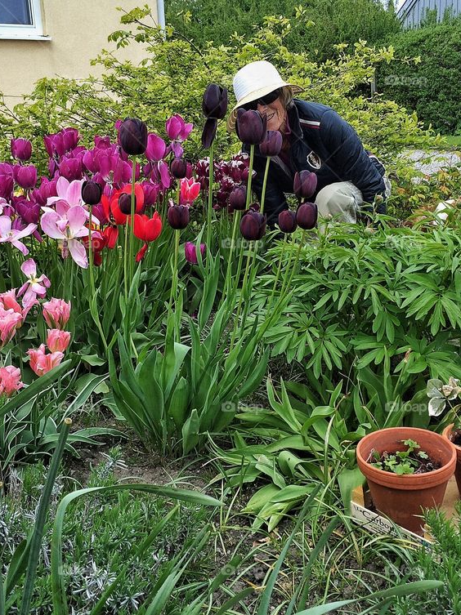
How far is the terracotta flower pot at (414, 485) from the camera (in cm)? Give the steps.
Edge pixels: (412, 427), (413, 532)
Physical size: about 30.7 cm
Size in pixels = sqrt((413 - 412)^2 + (532 - 427)^2) = 105 px
Focal length: about 640 px
Depth = focal length * physical size / size in pixels = 640 * 30.7 / 105 = 187.1 cm
